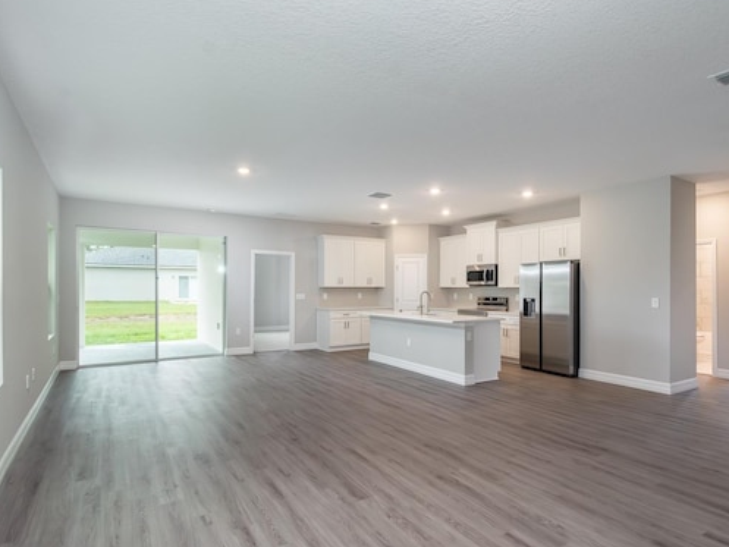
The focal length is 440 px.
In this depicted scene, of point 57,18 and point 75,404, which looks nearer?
point 57,18

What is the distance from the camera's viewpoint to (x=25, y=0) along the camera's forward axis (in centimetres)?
214

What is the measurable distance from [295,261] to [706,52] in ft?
24.7

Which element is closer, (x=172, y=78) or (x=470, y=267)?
(x=172, y=78)

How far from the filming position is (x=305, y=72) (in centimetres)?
285

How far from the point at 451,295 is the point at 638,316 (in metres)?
4.34

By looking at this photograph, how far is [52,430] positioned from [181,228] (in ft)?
14.8

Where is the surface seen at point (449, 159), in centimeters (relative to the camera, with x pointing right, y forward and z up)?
(93, 474, 125)

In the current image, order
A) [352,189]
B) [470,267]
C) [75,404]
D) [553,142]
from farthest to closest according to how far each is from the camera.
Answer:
[470,267] → [352,189] → [75,404] → [553,142]

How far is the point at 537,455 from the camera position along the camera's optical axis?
345 cm

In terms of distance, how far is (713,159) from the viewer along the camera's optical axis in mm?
4673

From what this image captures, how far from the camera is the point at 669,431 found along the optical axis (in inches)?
159

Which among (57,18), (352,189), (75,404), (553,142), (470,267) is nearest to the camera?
(57,18)

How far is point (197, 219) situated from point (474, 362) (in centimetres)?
555

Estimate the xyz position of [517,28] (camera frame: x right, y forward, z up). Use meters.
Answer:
(0.83, 2.33, 1.33)

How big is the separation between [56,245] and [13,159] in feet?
12.5

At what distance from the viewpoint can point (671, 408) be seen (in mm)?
4818

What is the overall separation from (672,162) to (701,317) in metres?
3.54

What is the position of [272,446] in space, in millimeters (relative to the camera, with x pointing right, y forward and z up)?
(-768, 3648, -1439)

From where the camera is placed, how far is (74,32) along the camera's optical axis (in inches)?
95.0

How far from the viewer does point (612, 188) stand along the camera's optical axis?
602cm

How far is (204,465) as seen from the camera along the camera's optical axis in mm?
3255

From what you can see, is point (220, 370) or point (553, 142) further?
point (220, 370)
